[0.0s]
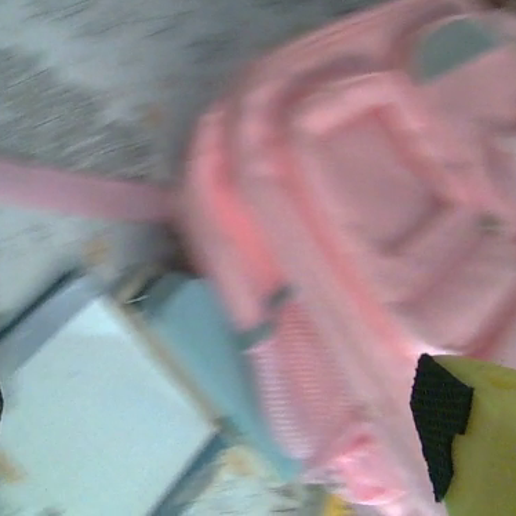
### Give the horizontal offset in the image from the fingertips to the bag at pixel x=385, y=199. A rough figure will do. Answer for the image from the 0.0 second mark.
right by 103 mm

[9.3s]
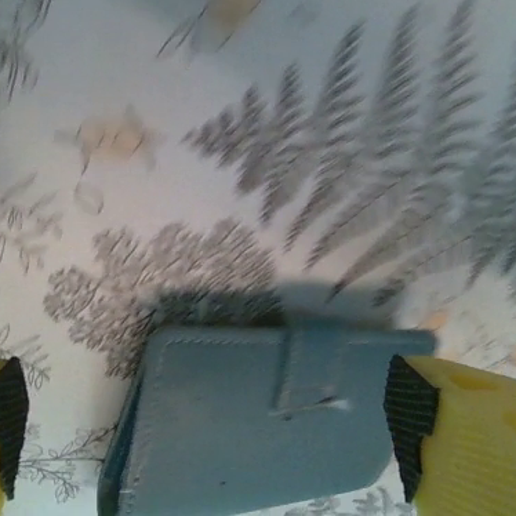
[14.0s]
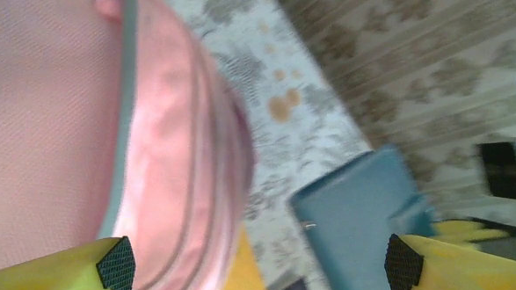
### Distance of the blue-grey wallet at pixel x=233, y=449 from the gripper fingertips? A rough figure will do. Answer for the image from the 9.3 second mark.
85 mm

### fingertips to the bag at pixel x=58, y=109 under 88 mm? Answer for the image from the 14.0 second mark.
no

